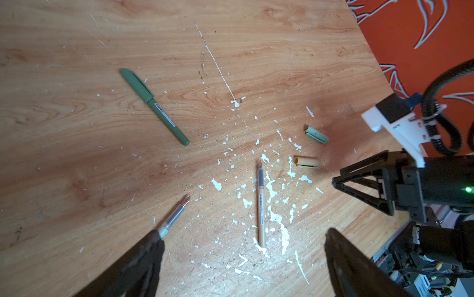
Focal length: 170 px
To find the dark green pen at [132, 78] in the image after spotting the tan pen at [260, 187], should I look right or left?
A) left
B) right
A
Which way, right or left in the camera view, would the dark green pen at [132, 78] need to slide to close the horizontal gap with the tan pen at [260, 187]?
A) right
B) left
A
If the picture loses rows of pixels from its bottom, does the dark green pen at [132, 78] outlast the tan pen at [260, 187]?
A) no
B) yes
B
Viewed upside down, would the dark green pen at [132, 78] look higher in the photo than the tan pen at [260, 187]?
A) yes
B) no
B
